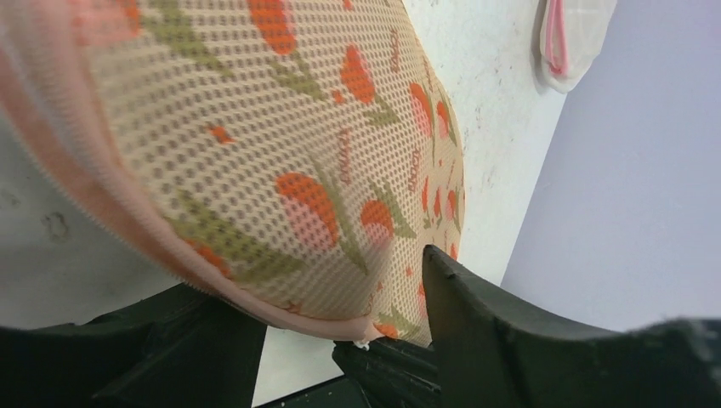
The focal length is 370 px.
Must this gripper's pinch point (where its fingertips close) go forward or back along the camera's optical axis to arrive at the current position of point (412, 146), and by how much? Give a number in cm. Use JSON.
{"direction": "forward", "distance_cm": 2.6}

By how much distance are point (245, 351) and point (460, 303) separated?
0.067m

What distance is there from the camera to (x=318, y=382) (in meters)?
0.286

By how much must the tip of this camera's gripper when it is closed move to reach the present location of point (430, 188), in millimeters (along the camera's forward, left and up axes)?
(55, -45, 28)

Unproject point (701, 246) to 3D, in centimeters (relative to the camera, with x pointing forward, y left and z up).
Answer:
(56.2, -53.1, -5.9)

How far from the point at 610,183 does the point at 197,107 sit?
738 millimetres

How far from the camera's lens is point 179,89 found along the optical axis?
77 millimetres

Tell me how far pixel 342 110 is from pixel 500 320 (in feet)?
0.284

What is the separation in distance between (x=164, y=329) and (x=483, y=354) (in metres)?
0.061

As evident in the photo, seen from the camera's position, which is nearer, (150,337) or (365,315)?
(150,337)

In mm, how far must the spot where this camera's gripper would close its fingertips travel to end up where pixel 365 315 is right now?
30

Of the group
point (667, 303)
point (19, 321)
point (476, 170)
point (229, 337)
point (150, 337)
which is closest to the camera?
point (150, 337)

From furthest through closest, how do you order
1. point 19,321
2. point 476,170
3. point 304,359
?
1. point 476,170
2. point 304,359
3. point 19,321

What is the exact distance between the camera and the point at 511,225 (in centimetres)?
60.9

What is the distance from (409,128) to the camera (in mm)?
171

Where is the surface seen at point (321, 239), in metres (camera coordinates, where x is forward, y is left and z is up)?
(0.122, 0.012, -0.010)

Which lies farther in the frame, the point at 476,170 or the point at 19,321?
the point at 476,170

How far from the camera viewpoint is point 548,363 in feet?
0.157

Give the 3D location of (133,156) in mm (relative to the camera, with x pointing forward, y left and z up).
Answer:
(67, 41, 10)

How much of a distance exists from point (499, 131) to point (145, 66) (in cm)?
42.8

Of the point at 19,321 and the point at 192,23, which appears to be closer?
the point at 192,23

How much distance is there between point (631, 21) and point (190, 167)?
85.7 centimetres

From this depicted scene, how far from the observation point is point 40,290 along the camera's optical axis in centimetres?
12.6

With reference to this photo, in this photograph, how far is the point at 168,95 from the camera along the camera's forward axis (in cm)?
7.4

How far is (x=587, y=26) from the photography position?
0.433m

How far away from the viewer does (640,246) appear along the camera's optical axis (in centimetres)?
60.4

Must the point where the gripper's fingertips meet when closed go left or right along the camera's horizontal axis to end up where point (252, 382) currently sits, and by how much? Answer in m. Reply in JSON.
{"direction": "left", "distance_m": 0.030}
